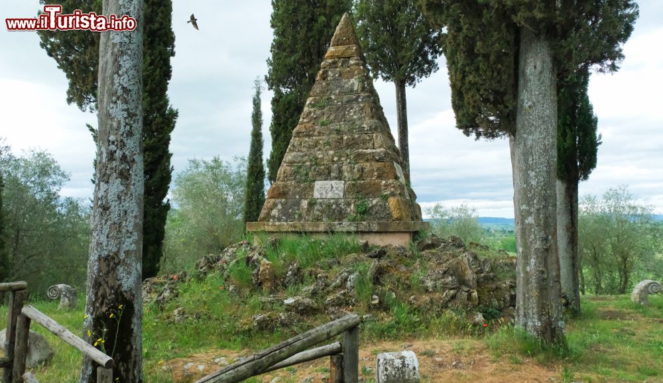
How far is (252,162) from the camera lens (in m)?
16.8

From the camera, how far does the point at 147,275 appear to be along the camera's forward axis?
12.5 metres

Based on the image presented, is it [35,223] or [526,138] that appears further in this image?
[35,223]

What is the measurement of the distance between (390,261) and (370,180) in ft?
5.63

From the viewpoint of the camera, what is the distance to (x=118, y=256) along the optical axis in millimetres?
4492

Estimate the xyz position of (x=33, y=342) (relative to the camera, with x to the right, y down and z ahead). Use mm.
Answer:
(-3941, 1995, 6160)

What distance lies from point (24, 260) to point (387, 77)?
12.2 metres

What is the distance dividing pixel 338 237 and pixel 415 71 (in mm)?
9102

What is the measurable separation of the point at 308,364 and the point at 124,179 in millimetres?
3140

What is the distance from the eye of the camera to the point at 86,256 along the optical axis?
14289 millimetres

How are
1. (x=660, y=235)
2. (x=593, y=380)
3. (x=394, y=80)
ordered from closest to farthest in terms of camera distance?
(x=593, y=380)
(x=394, y=80)
(x=660, y=235)

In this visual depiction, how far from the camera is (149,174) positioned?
12734 mm

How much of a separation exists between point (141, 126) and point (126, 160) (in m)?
0.42

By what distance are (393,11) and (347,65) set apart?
21.3 feet

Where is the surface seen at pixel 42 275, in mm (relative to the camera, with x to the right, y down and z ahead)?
(-8319, 2430, 13391)

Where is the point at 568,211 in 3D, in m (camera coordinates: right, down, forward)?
(4.96, 0.42, 9.76)

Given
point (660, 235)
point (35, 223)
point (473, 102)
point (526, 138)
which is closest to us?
point (526, 138)

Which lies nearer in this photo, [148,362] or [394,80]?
[148,362]

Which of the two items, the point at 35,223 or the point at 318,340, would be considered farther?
the point at 35,223

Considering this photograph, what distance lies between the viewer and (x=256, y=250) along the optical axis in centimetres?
856

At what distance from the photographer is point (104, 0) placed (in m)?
4.99

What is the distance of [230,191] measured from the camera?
63.8 feet

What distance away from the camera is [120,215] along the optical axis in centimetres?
452
